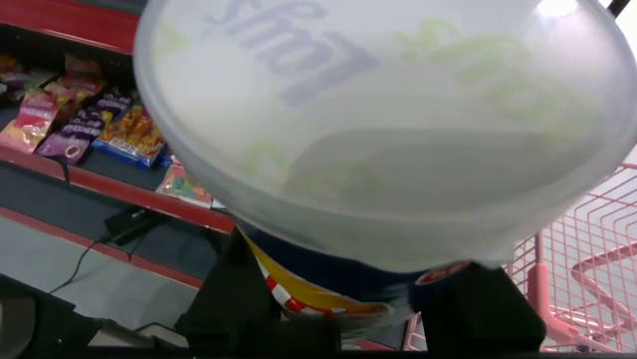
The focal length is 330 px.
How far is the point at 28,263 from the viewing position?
3.498ft

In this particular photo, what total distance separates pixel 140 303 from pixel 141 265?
11.7 centimetres

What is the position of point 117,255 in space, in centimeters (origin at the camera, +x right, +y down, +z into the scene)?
(-64.4, 24.7, 105.9)

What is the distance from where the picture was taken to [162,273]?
3.412ft

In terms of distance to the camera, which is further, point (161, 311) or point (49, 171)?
point (161, 311)

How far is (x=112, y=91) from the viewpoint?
851 mm

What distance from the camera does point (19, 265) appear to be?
3.485ft

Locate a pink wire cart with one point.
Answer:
(587,259)

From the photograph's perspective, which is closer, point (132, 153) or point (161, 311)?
point (132, 153)

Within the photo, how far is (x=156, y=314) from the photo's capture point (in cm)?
101.2

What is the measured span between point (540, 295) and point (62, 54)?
3.903ft

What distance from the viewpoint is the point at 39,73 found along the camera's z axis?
0.892 meters

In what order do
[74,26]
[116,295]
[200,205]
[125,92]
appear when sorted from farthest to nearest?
[116,295] → [125,92] → [200,205] → [74,26]

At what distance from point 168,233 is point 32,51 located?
2.104 ft

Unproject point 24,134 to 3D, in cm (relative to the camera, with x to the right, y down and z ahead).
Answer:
(-68.6, -10.9, 76.6)

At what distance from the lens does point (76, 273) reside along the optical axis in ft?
3.494

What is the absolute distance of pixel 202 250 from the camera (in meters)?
1.030

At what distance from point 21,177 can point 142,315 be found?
670 millimetres
